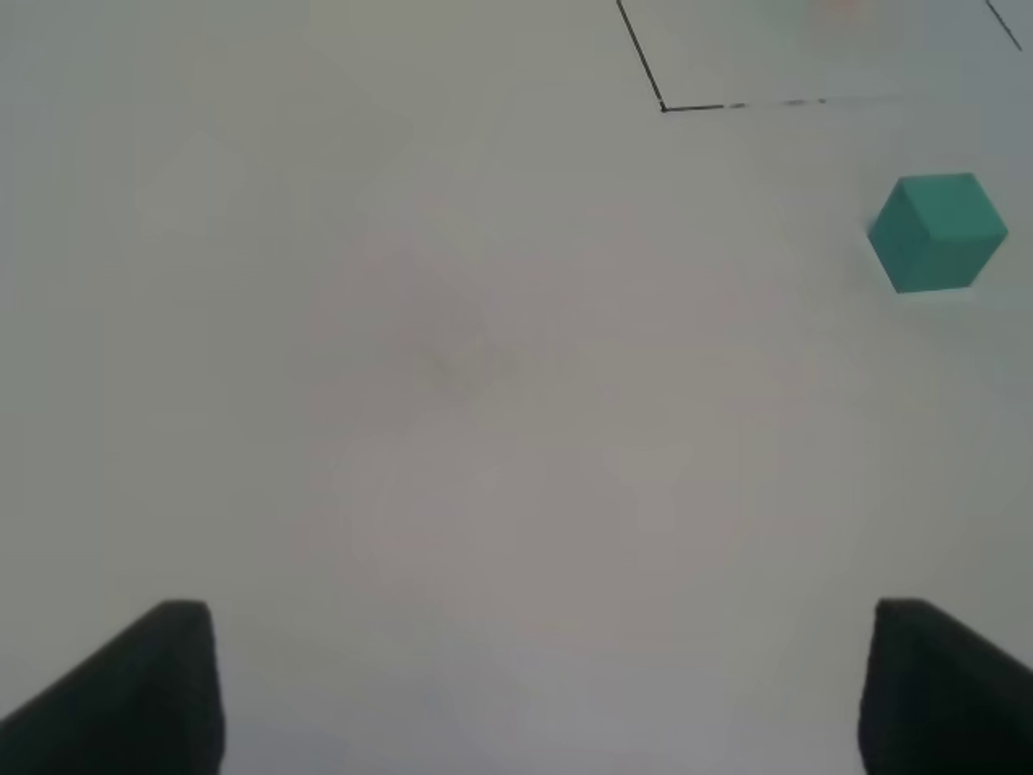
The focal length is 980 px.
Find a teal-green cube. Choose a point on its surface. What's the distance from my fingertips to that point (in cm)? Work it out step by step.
Where the fingertips would meet: at (551, 632), depth: about 12.4 cm
Teal-green cube: at (938, 230), depth: about 45.4 cm
Ahead = object depth - fingertip depth = 45.4 - 12.4 = 33.0 cm
Right of the fingertips: about 18.7 cm
Down from the fingertips: about -10.5 cm
Total distance = sqrt(ahead^2 + right^2 + down^2) = sqrt(33.0^2 + 18.7^2 + (-10.5)^2) = 39.4 cm
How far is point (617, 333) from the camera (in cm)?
44.8
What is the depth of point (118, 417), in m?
0.396
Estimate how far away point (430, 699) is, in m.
0.341
